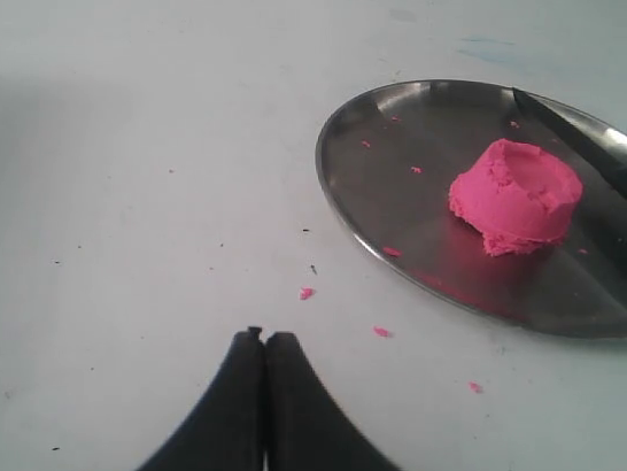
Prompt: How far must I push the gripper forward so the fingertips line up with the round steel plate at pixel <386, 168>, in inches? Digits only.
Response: 11.3

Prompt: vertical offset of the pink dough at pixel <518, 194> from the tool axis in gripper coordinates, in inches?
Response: 1.1 down

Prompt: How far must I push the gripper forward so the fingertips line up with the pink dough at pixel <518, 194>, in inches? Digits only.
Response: 8.4

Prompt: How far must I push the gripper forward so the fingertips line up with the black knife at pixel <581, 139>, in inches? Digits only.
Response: 13.4

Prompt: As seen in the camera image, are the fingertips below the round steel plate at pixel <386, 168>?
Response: yes

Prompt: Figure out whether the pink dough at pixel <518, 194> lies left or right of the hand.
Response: right

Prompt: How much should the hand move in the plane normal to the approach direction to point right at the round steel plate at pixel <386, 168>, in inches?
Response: 3.5 right / 1.3 down

